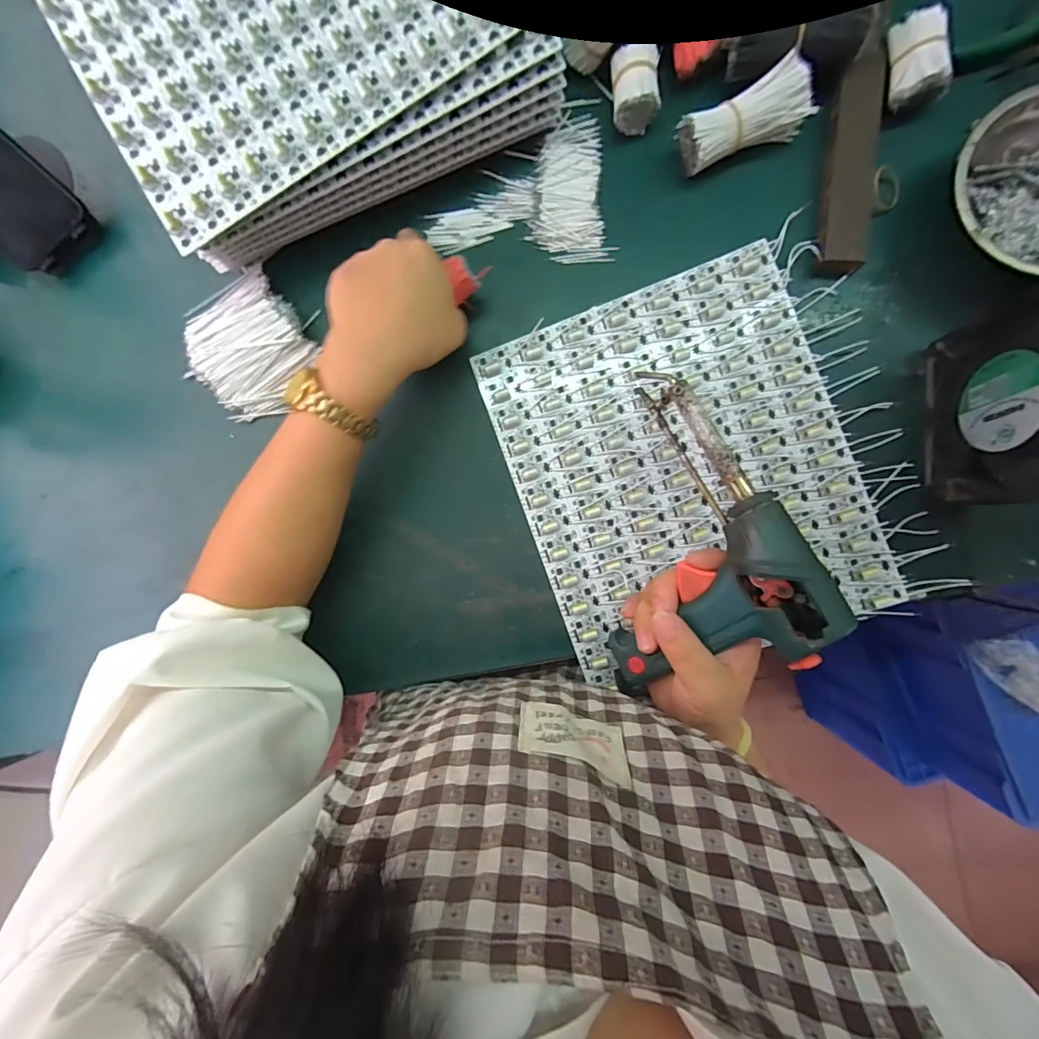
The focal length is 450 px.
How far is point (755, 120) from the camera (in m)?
0.310
